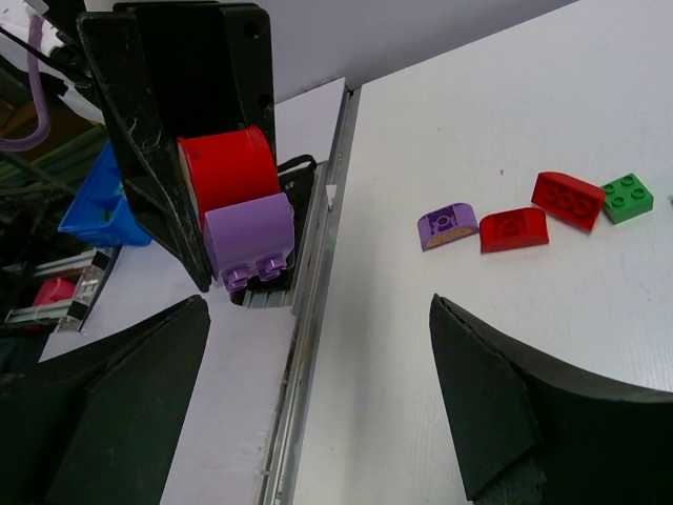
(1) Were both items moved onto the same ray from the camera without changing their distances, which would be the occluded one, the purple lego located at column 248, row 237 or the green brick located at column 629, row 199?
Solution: the green brick
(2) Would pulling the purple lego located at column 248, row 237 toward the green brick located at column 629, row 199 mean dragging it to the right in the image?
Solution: yes
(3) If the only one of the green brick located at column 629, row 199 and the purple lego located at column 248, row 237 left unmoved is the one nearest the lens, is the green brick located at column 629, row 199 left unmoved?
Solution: no
